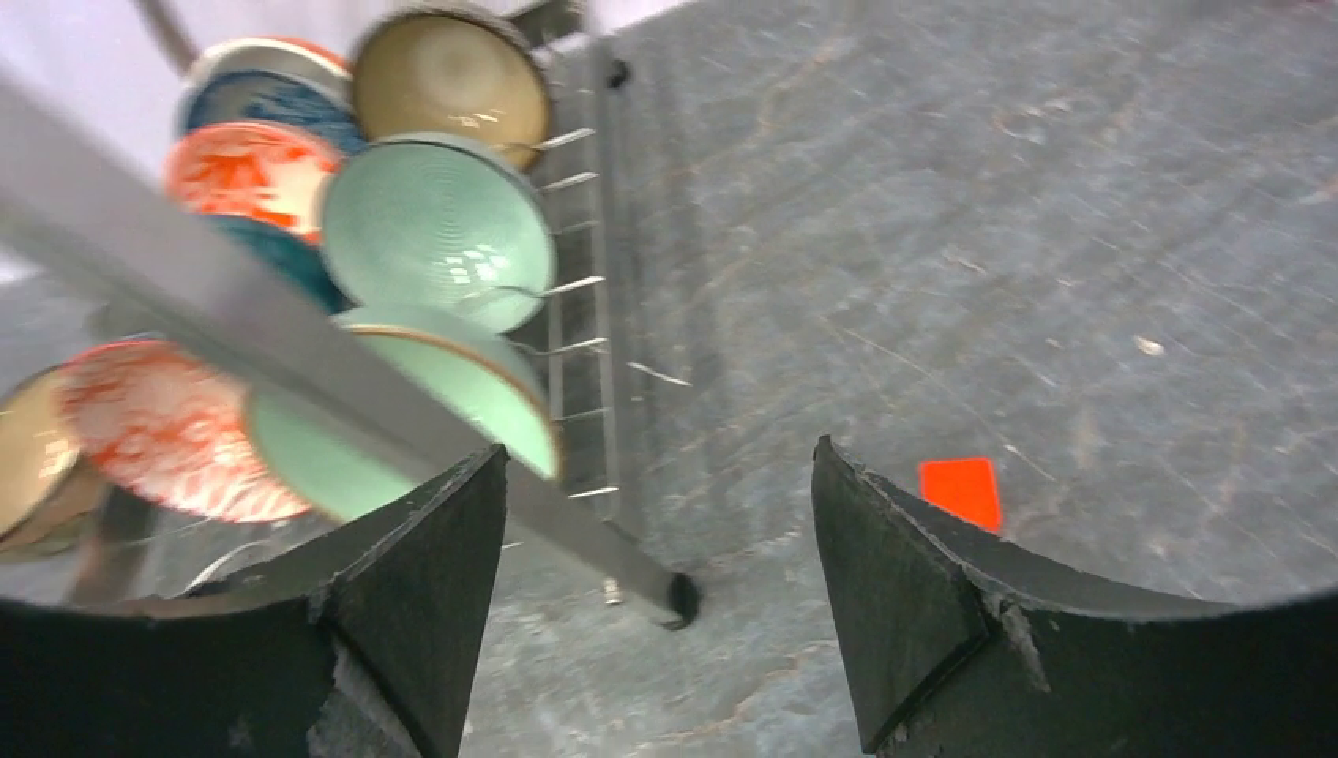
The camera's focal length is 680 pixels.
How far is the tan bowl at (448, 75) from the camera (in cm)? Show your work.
Physical span ≈ 11.8 cm
Opposite edges: (353, 60), (550, 98)
Apparent span = √((550 - 353)² + (98 - 60)²) = 201 px
Distance = focal length × physical span / apparent span = 680 × 11.8 / 201 = 39.9 cm
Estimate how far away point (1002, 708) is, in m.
0.066
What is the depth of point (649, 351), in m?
0.366
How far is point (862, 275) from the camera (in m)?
0.343
